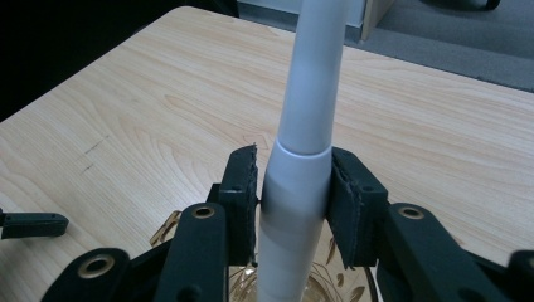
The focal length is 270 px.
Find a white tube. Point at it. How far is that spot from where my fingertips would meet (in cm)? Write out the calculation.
Where the fingertips would meet: pixel (287, 171), depth: about 11.2 cm
White tube: pixel (299, 166), depth: about 8.4 cm
Ahead = object depth - fingertip depth = 8.4 - 11.2 = -2.8 cm
Right of the fingertips: about 0.1 cm
Down from the fingertips: about -0.4 cm
Distance = sqrt(ahead^2 + right^2 + down^2) = sqrt((-2.8)^2 + 0.1^2 + (-0.4)^2) = 2.8 cm
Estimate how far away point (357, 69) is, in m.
0.32
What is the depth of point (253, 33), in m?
0.39
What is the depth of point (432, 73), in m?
0.30
